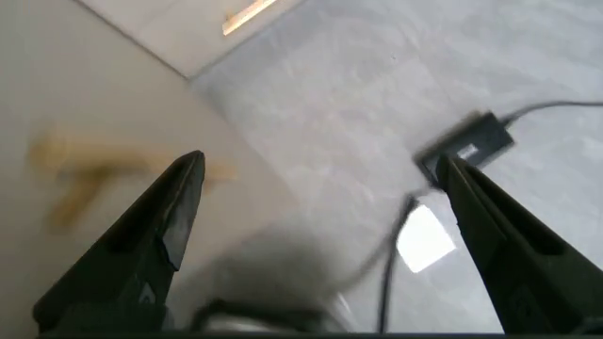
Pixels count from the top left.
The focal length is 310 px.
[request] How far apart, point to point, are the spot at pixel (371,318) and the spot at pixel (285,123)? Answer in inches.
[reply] 20.9
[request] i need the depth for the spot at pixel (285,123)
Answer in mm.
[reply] 778
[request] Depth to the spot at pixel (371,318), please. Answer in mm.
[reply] 762
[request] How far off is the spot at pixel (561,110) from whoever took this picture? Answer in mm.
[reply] 716
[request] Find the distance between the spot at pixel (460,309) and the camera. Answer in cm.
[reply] 73.5
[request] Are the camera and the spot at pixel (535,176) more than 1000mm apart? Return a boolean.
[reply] False
